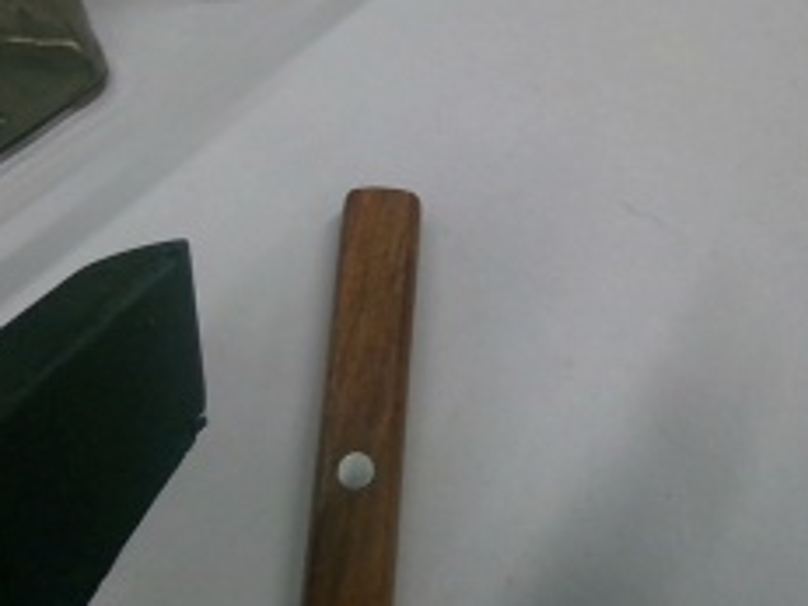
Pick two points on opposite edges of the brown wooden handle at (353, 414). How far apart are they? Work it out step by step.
Real span: about 1.4 cm
Edges: (322, 413), (403, 418)
Span in pixels = sqrt((403 - 322)^2 + (418 - 413)^2) = 81 px
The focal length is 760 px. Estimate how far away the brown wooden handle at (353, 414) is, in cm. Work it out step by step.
Distance = focal length * real span / span in pixels = 760 * 1.4 / 81 = 13.1 cm
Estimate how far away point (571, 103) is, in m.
0.191
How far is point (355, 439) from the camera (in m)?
0.127
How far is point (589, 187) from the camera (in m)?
0.174
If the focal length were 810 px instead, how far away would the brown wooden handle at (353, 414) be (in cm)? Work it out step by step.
Distance = focal length * real span / span in pixels = 810 * 1.4 / 81 = 14.0 cm
